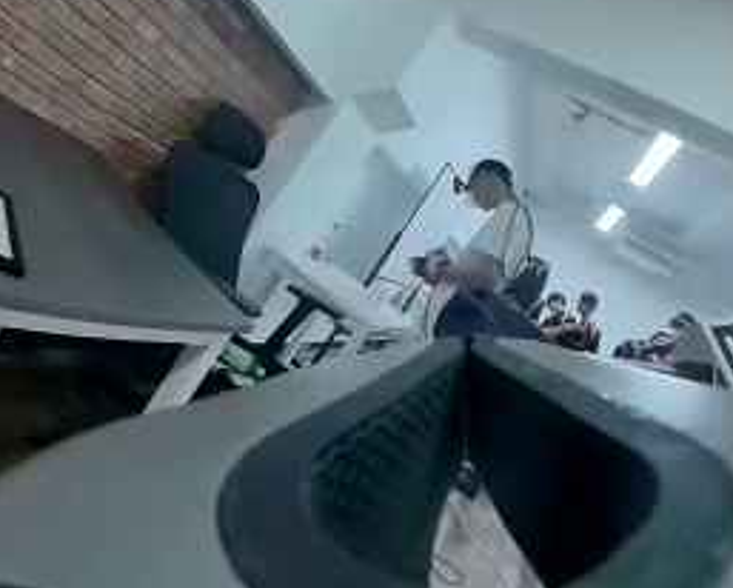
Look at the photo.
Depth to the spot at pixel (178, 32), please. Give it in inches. 45 in.
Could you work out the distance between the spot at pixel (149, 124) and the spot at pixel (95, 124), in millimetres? 187 mm.
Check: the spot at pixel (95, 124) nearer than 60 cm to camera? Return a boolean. False
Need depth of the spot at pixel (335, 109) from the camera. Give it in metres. 1.72 m.
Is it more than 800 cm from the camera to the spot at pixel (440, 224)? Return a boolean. False
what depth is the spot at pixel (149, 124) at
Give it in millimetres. 1319 mm.
